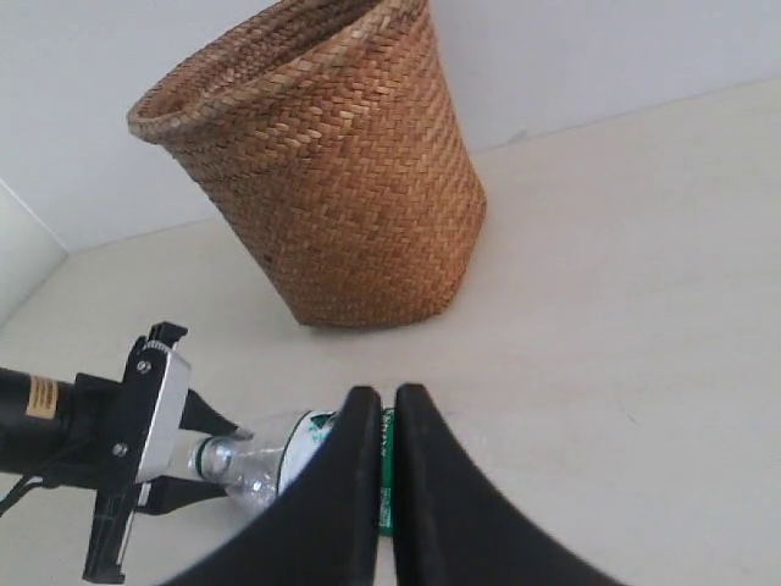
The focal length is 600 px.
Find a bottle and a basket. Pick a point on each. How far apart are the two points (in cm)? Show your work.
Bottle: pixel (262, 458), depth ≈ 43.5 cm
Basket: pixel (331, 183), depth ≈ 43.0 cm
Difference in the image plane ≈ 20.4 cm
Depth difference = 43.5 - 43.0 = 0.5 cm
Distance = √(difference in the image plane² + depth difference²) = √(20.4² + 0.5²) = 20.4 cm
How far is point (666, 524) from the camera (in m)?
0.31
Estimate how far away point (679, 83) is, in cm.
58.9
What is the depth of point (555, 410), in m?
0.39
